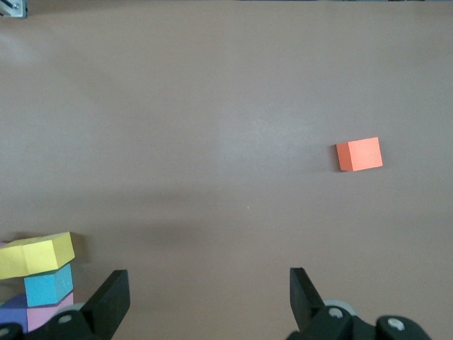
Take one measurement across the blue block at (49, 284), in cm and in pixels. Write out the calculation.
Physical size ≈ 6.5 cm
Edge pixels: (45, 272), (55, 303)
Apparent size = √((55 − 45)² + (303 − 272)²) = 33 px
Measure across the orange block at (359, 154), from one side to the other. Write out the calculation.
Physical size ≈ 5.9 cm
Edge pixels: (357, 140), (362, 169)
Apparent size = √((362 − 357)² + (169 − 140)²) = 29 px
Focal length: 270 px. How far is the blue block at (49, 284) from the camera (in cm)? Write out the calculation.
Depth = focal length × physical size / apparent size = 270 × 6.5 / 33 = 53.2 cm
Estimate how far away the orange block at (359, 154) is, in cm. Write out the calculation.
Depth = focal length × physical size / apparent size = 270 × 5.9 / 29 = 54.9 cm
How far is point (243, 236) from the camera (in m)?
0.60
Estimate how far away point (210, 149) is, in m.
0.60
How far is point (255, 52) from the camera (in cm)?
58.9
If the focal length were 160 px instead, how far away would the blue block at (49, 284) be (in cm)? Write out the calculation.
Depth = focal length × physical size / apparent size = 160 × 6.5 / 33 = 31.5 cm
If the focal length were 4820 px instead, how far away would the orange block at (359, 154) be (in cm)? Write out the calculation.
Depth = focal length × physical size / apparent size = 4820 × 5.9 / 29 = 980.6 cm
